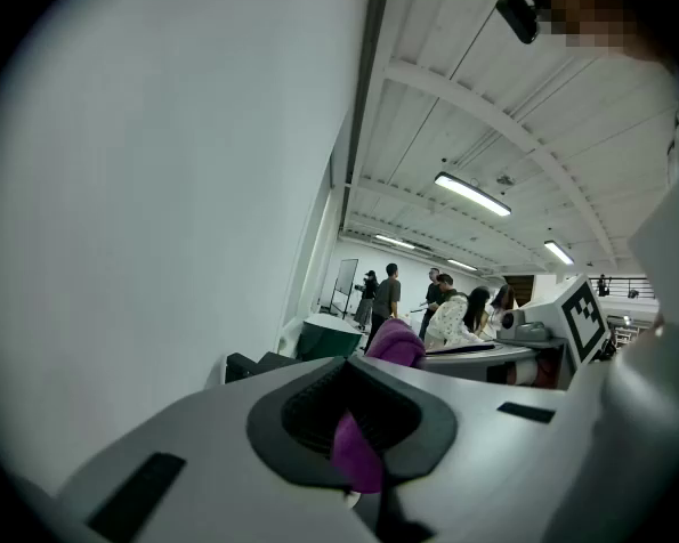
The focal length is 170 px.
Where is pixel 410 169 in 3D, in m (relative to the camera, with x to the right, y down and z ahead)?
(1.079, -1.582, 2.312)

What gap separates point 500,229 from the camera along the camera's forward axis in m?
2.907

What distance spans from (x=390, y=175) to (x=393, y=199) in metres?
0.448

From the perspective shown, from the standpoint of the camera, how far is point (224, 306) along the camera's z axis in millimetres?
377

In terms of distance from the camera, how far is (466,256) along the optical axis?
171.67 inches

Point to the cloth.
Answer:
(361, 453)

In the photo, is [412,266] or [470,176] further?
[412,266]

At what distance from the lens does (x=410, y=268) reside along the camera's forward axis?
4669 millimetres

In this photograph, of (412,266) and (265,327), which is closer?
(265,327)

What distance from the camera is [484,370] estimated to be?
8.8cm

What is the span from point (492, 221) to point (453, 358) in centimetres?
423.3

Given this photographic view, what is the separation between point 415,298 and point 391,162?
12.270ft

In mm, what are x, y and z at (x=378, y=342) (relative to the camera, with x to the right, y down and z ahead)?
(33, 62, 140)

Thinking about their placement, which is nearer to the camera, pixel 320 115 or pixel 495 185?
pixel 320 115

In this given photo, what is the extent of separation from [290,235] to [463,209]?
3497mm

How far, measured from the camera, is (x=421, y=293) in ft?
15.505

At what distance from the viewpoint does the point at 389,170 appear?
8.127 ft

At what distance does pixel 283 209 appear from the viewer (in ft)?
2.028
